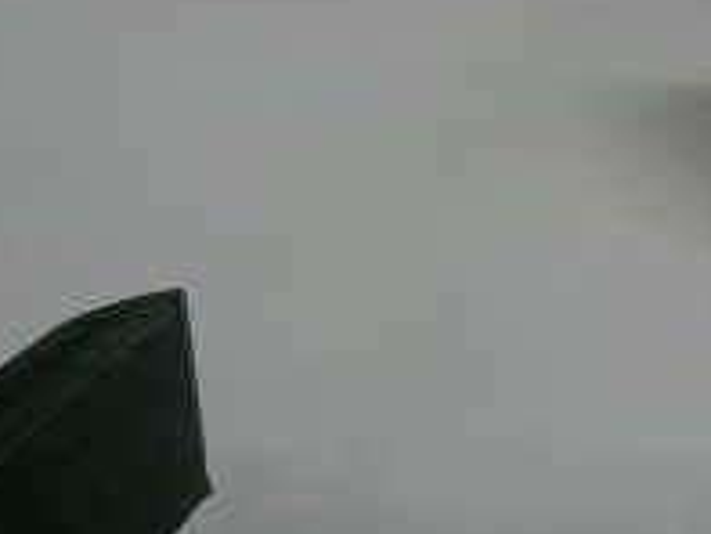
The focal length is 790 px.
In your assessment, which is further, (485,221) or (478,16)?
(478,16)

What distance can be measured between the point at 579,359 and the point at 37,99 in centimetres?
18.1

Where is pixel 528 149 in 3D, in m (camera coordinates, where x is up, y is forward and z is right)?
(0.040, 0.262, 0.059)

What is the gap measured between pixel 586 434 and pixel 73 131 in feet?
0.563

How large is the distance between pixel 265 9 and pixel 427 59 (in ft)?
0.223

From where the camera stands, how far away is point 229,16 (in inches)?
12.36

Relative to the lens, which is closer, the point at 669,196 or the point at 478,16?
the point at 669,196

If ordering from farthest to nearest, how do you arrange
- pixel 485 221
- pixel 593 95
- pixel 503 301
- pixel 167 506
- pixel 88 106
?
pixel 593 95 > pixel 88 106 > pixel 485 221 > pixel 503 301 > pixel 167 506

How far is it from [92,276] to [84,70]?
9.9 cm

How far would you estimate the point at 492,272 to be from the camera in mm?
214

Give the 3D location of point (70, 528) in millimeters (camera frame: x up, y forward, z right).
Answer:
(-22, 71, -24)

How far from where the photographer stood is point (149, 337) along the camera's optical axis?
0.079 m

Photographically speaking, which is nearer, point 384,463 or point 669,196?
point 384,463

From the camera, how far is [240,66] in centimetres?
28.5

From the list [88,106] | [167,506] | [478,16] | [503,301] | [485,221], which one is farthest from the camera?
[478,16]

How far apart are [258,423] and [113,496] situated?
9.8cm

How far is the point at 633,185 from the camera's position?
0.251 meters

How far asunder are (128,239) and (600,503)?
0.134m

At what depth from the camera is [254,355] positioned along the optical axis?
0.188 metres

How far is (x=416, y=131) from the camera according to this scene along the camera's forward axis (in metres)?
0.264

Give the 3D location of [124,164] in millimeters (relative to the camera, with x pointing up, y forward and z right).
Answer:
(29, 239, -63)

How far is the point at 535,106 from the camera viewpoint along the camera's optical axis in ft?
0.933

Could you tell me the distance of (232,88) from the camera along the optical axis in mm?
274
